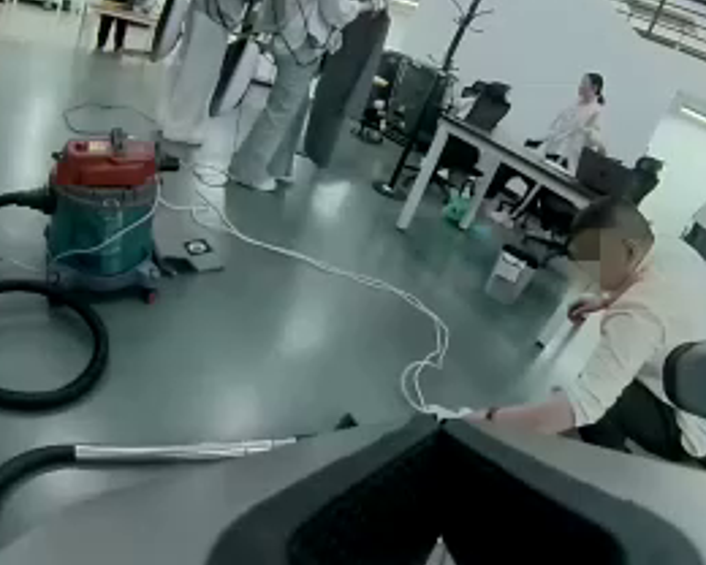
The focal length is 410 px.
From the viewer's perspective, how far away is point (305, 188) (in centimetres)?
255.3

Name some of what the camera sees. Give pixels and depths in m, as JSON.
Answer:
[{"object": "wand", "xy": [177, 452], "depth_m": 0.904}]

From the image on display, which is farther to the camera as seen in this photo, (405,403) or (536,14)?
(536,14)

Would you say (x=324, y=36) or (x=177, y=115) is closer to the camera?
(x=324, y=36)

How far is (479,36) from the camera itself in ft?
14.342

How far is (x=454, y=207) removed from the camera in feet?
9.718

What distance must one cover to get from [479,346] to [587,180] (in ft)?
3.535

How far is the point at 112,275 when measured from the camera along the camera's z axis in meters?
1.181

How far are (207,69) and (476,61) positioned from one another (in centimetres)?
358.3

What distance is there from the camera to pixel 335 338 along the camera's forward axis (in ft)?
4.776

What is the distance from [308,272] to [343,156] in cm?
209.8

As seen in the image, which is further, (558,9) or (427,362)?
(558,9)

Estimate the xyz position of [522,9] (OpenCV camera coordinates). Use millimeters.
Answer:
(1948, -3277, 3963)

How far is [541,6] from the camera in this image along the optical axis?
12.534 ft

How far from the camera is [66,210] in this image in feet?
3.409

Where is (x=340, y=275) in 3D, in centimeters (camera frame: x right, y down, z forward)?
(-5.5, -2.9, 182.4)

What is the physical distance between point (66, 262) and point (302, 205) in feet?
4.531

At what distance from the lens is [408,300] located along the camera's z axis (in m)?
1.846
